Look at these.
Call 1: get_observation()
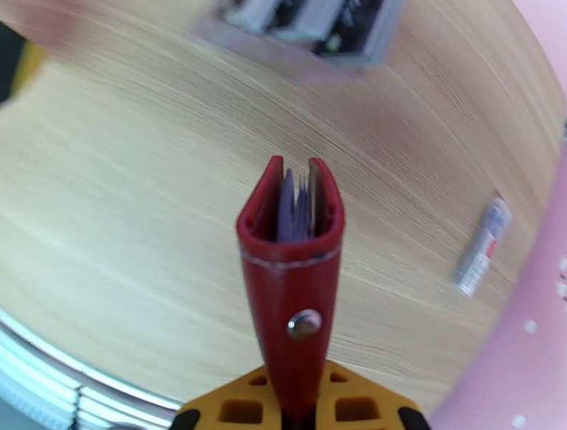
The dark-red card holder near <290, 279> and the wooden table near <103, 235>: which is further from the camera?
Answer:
The wooden table.
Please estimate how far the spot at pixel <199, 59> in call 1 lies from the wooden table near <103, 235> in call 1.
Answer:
About 6.0 inches.
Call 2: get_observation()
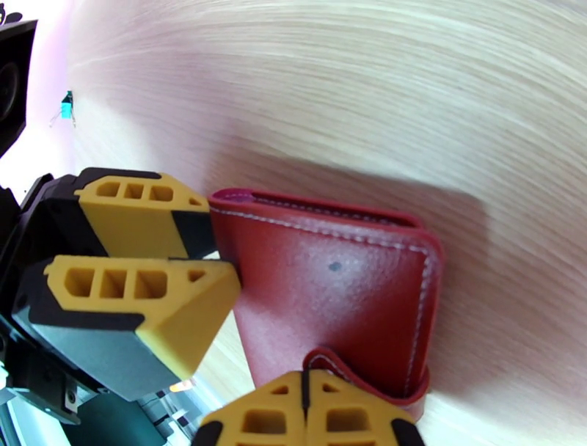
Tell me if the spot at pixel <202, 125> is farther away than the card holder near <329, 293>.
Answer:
Yes.
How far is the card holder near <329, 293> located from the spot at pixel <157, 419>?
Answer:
About 137.4 inches.
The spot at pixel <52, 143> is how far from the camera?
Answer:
About 17.0 inches.
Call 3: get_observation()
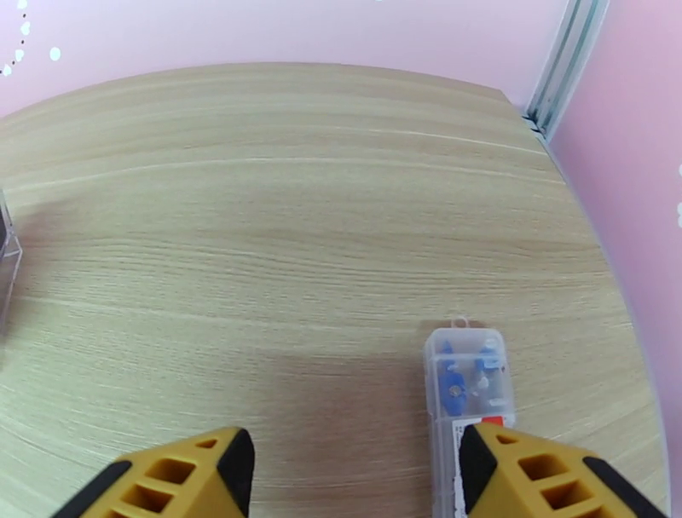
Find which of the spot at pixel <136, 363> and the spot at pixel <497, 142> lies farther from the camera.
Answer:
The spot at pixel <497, 142>.
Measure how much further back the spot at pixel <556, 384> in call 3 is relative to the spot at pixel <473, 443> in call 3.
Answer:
About 3.6 inches.
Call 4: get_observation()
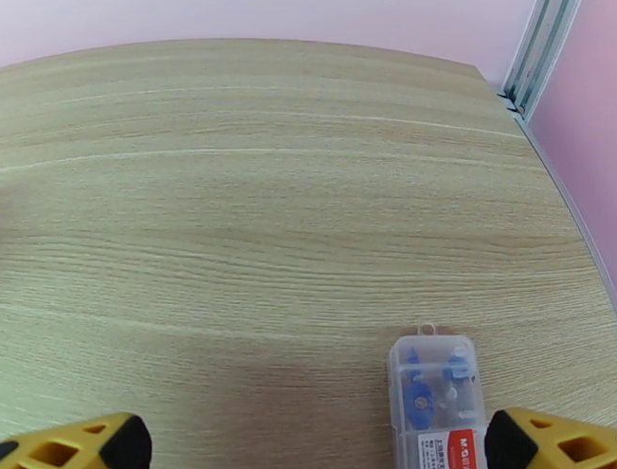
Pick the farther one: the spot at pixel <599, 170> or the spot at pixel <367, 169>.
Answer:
The spot at pixel <599, 170>.
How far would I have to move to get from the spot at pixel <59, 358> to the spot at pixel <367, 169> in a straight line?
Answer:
About 8.7 inches.
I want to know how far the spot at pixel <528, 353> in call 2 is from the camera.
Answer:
About 2.2 inches.
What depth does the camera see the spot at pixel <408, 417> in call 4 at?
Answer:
About 6.0 inches.
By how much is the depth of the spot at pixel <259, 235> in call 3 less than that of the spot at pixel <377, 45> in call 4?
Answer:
7.5 inches.
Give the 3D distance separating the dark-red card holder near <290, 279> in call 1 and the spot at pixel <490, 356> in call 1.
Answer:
About 22.3 inches.
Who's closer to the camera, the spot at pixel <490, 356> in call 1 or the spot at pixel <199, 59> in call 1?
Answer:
The spot at pixel <199, 59> in call 1.
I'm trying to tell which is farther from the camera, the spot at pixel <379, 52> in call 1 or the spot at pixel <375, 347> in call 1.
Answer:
The spot at pixel <375, 347> in call 1.
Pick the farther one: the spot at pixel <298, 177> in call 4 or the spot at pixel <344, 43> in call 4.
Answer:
The spot at pixel <344, 43> in call 4.
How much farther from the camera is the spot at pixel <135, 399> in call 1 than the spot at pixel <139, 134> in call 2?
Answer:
2.9 inches.
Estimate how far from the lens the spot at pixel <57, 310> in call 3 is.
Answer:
About 6.2 inches.
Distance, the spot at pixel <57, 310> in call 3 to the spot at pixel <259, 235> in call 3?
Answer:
About 5.6 inches.
